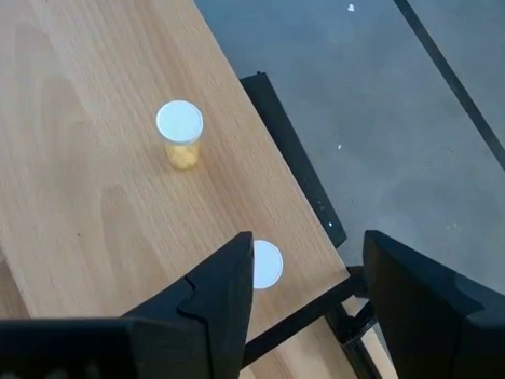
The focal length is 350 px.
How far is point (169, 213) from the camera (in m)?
0.251
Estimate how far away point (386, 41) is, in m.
1.652
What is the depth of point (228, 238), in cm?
25.5
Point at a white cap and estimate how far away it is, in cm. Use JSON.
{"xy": [179, 116], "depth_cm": 20.6}
